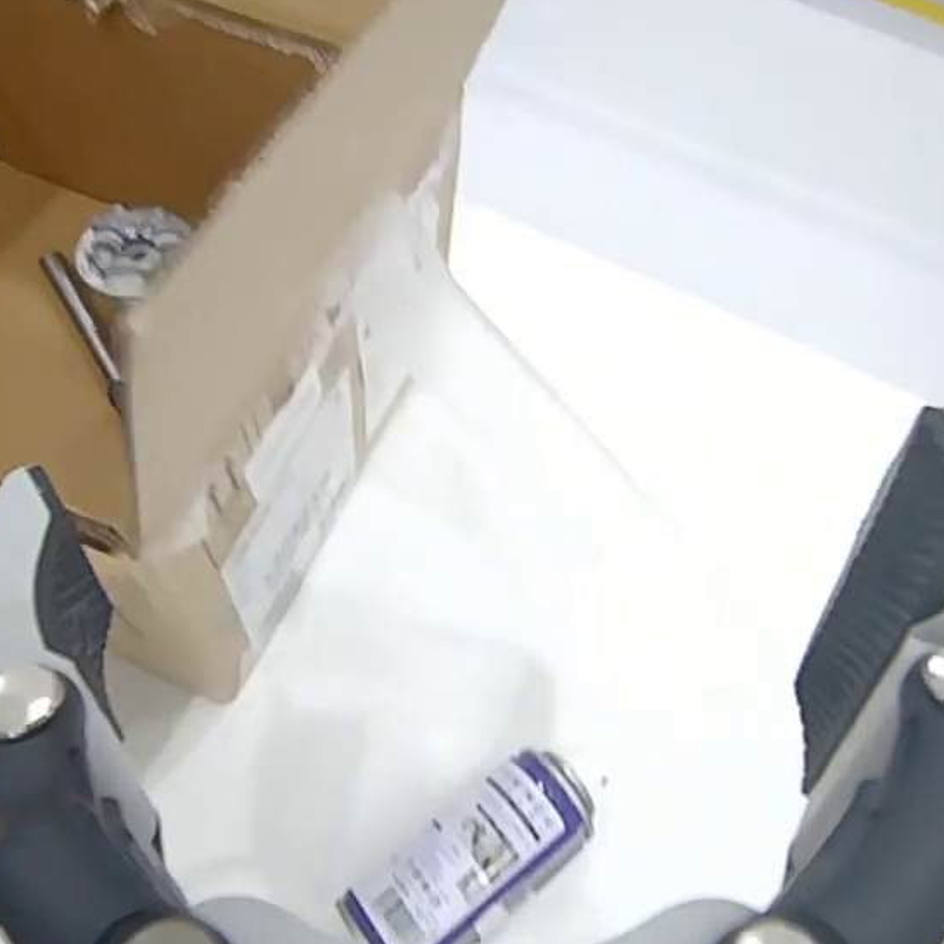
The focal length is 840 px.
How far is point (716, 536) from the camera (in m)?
0.423
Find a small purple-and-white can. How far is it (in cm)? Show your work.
Pixel: (467, 858)
Edges: (434, 819), (513, 913)
Size in the image = sqrt((513 - 434)**2 + (913 - 819)**2) = 123 px
Physical size ~ 4.1 cm
Depth = focal length * physical size / size in the image = 840 * 4.1 / 123 = 28.0 cm
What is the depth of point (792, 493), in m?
0.442
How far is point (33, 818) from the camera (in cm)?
7.0
